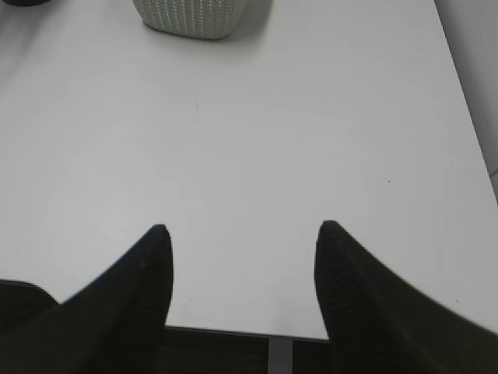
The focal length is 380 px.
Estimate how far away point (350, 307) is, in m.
0.09
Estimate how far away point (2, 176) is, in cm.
35.7
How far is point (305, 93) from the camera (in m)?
0.45
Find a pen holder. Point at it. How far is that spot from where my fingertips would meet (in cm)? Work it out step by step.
Where the fingertips would meet: at (247, 253), depth ≈ 12.1 cm
Pen holder: at (196, 19), depth ≈ 44.5 cm
Ahead = object depth − fingertip depth = 44.5 − 12.1 = 32.4 cm
Right of the fingertips ≈ -6.2 cm
Down from the fingertips ≈ -20.4 cm
Total distance = √(ahead² + right² + down²) = √(32.4² + (-6.2)² + (-20.4)²) = 38.8 cm
